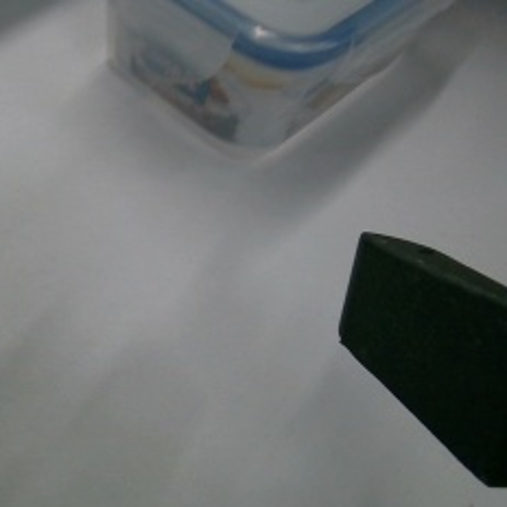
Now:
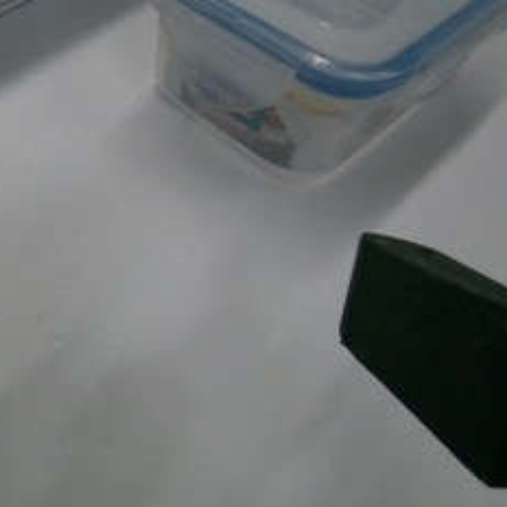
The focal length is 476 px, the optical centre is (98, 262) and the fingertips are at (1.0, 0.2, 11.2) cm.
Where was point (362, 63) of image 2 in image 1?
[300, 33]
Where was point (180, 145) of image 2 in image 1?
[131, 120]
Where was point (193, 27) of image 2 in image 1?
out of view
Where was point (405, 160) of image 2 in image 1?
[355, 135]
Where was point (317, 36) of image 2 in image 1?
[257, 6]
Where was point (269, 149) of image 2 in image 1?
[215, 123]
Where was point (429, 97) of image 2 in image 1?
[373, 73]
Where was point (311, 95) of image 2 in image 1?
[251, 66]
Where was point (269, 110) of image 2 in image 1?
[212, 82]
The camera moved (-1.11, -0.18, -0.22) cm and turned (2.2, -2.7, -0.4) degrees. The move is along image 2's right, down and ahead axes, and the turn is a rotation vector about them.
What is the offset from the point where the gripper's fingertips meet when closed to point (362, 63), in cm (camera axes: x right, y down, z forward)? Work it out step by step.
In image 1: (300, 33)
Lens distortion: small
Corrected for the turn = (300, 33) rotated by (-2.2, 2.7, 0.4) degrees = (325, 52)
Disparity in x = 325 - 362 = -37 px
Pixels from centre = 325 - 98 = 227 px
Depth = (focal length · move right - pixels from centre · move ahead) / disparity = (476 · (-1.11) - 227 · (-0.22)) / (-37) = (-528.36 - (-49.94)) / (-37) = -478.42 / (-37) = 12.9 cm
Right of the camera = (x - centre x) · depth / focal length = (362 - 98) · 12.9 / 476 = 7.2 cm
Down from the camera = (y - centre y) · depth / focal length = (63 - 262) · 12.9 / 476 = -5.4 cm
Offset = (right, down, depth) - fingertips = (7.2, -5.4, 12.9) - (1.0, 0.2, 11.2) = (6.2, -5.6, 1.7) cm
Would closing now pinch that exact spot? no
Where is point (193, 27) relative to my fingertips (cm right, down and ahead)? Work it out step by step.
In image 1: out of view, so can't triangulate
Depth ≈ 15.2 cm
Right of the camera = (x - centre x) · depth / focal length = (193 - 98) · 15.2 / 476 = 3.0 cm
Down from the camera = (y - centre y) · depth / focal length = (27 - 262) · 15.2 / 476 = -7.5 cm
Offset = (right, down, depth) - fingertips = (3.0, -7.5, 15.2) - (1.0, 0.2, 11.2) = (2.0, -7.7, 4.0) cm
Would closing now pinch that exact spot? no
